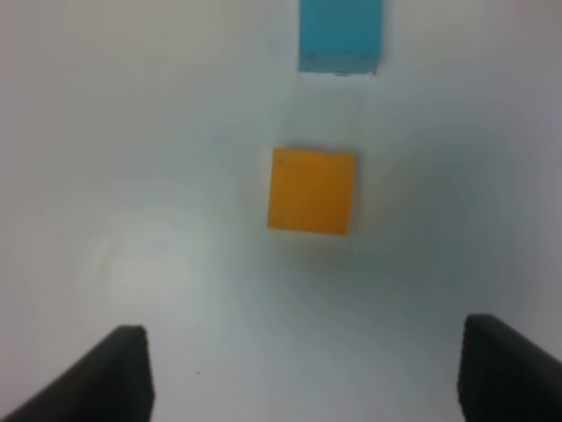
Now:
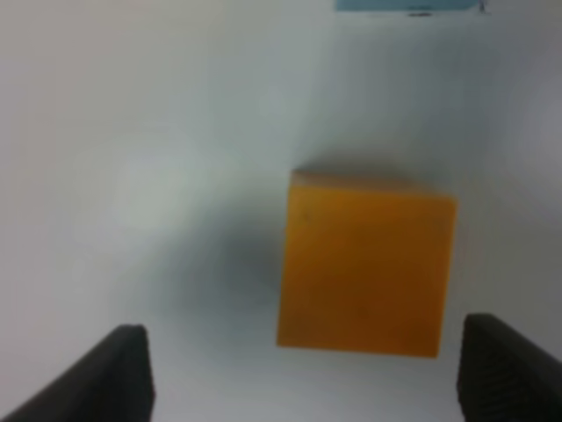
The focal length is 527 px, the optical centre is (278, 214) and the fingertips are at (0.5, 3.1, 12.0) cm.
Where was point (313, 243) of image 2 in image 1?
[285, 175]
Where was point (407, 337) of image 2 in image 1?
[331, 223]
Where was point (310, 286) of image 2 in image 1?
[284, 197]
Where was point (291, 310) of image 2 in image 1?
[275, 209]
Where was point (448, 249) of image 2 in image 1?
[352, 179]
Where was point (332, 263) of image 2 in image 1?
[295, 185]
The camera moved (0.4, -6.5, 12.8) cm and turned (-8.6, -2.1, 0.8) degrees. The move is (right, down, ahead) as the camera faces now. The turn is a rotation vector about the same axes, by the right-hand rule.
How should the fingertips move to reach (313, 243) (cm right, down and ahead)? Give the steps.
In image 1: (285, 175)
Lens distortion: small
Without the rotation = (285, 175) rotated by (8.6, 2.1, -0.8) degrees = (304, 94)
Shift in y = 94 - 243 = -149 px
Pixels from centre = 94 - 214 = -120 px
Depth = (focal length * move down - pixels from centre * move ahead) / shift = (527 * (-6.5) - (-120) * 12.8) / (-149) = (-3425.5 - (-1536)) / (-149) = -1889.5 / (-149) = 12.7 cm
Right of the camera = (x - centre x) * depth / focal length = (313 - 278) * 12.7 / 527 = 0.8 cm
Down from the camera = (y - centre y) * depth / focal length = (243 - 214) * 12.7 / 527 = 0.7 cm
From the fingertips = (right, down, depth) - fingertips = (0.8, 0.7, 12.7) - (0.5, 3.1, 12.0) = (0.3, -2.4, 0.7) cm
Between the fingers? no
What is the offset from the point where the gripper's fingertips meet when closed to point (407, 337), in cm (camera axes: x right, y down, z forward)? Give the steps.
In image 1: (331, 223)
Lens distortion: small
Without the rotation = (331, 223) rotated by (8.6, 2.1, -0.8) degrees = (351, 142)
Shift in y = 142 - 337 = -195 px
Pixels from centre = 142 - 214 = -72 px
Depth = (focal length * move down - pixels from centre * move ahead) / shift = (527 * (-6.5) - (-72) * 12.8) / (-195) = (-3425.5 - (-921.6)) / (-195) = -2503.9 / (-195) = 12.8 cm
Right of the camera = (x - centre x) * depth / focal length = (407 - 278) * 12.8 / 527 = 3.1 cm
Down from the camera = (y - centre y) * depth / focal length = (337 - 214) * 12.8 / 527 = 3.0 cm
From the fingertips = (right, down, depth) - fingertips = (3.1, 3.0, 12.8) - (0.5, 3.1, 12.0) = (2.6, -0.1, 0.8) cm
Between the fingers? maybe
